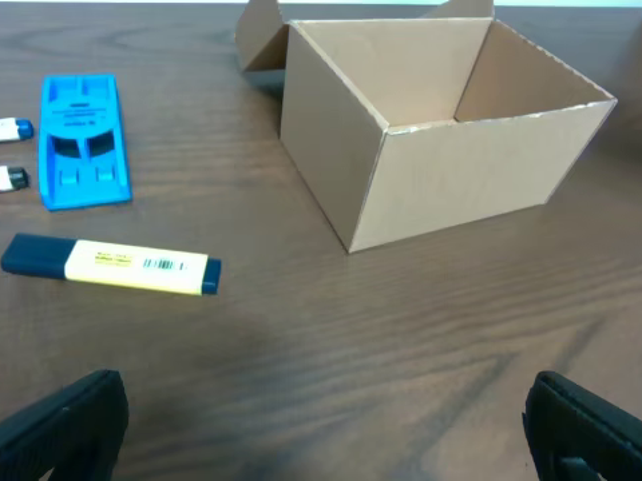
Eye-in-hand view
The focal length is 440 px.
Is pixel x=502, y=306 out past 600 millimeters from the camera?
1: No 2: Yes
1
Is pixel x=309, y=456 out past 400 millimeters from the camera?
1: Yes 2: No
2
Is pixel x=262, y=297 out past 400 millimeters from the camera?
1: No 2: Yes
1
Is pixel x=443, y=207 out past 400 millimeters from the camera?
1: No 2: Yes
1
Is pixel x=209, y=135 out past 500 millimeters from the camera?
1: Yes 2: No
2
Is pixel x=130, y=322 out past 500 millimeters from the camera?
1: No 2: Yes
1
